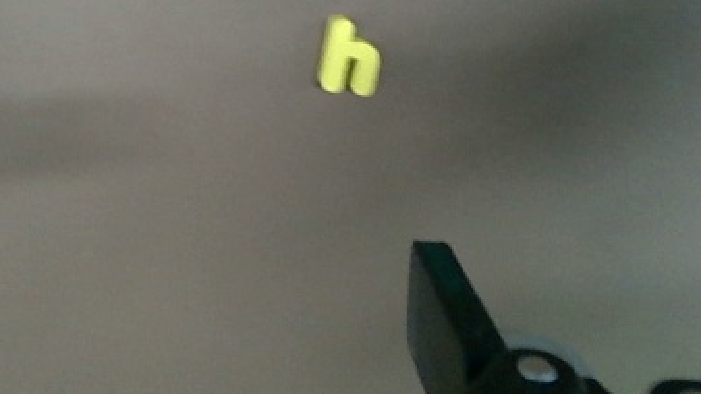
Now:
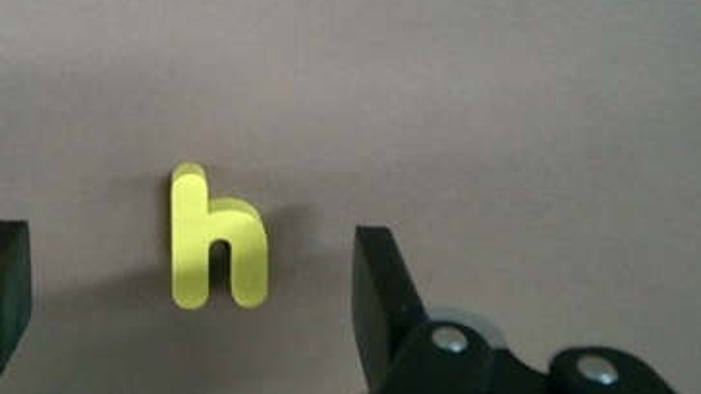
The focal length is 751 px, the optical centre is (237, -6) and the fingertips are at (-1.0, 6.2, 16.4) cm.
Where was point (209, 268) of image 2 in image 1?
[343, 71]
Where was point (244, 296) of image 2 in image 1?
[360, 88]
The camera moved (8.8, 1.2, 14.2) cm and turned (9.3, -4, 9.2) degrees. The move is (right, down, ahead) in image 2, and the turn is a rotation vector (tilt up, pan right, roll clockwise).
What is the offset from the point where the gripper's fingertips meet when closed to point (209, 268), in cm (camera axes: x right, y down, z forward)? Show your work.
Match in image 1: (343, 71)
Lens distortion: small
Without the rotation = (343, 71) rotated by (-9.3, 4, -9.2) degrees = (422, 175)
Shift in x = 422 − 209 = 213 px
Pixels from centre = 422 − 237 = 185 px
Depth = (focal length × move right − pixels from centre × move ahead) / shift = (751 × 8.8 − 185 × 14.2) / 213 = (6608.8 − 2627) / 213 = 3981.8 / 213 = 18.7 cm
Right of the camera = (x − centre x) × depth / focal length = (209 − 237) × 18.7 / 751 = -0.7 cm
Down from the camera = (y − centre y) × depth / focal length = (268 − (-6)) × 18.7 / 751 = 6.8 cm
Offset = (right, down, depth) − fingertips = (-0.7, 6.8, 18.7) − (-1.0, 6.2, 16.4) = (0.3, 0.6, 2.3) cm
Would closing now pinch that exact spot? no
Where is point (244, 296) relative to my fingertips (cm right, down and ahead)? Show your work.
Match in image 1: (360, 88)
Lens distortion: small
Without the rotation = (360, 88) rotated by (-9.3, 4, -9.2) degrees = (444, 191)
Shift in x = 444 − 244 = 200 px
Pixels from centre = 444 − 237 = 207 px
Depth = (focal length × move right − pixels from centre × move ahead) / shift = (751 × 8.8 − 207 × 14.2) / 200 = (6608.8 − 2939.4) / 200 = 3669.4 / 200 = 18.3 cm
Right of the camera = (x − centre x) × depth / focal length = (244 − 237) × 18.3 / 751 = 0.2 cm
Down from the camera = (y − centre y) × depth / focal length = (296 − (-6)) × 18.3 / 751 = 7.4 cm
Offset = (right, down, depth) − fingertips = (0.2, 7.4, 18.3) − (-1.0, 6.2, 16.4) = (1.2, 1.2, 1.9) cm
Would closing now pinch that exact spot? no
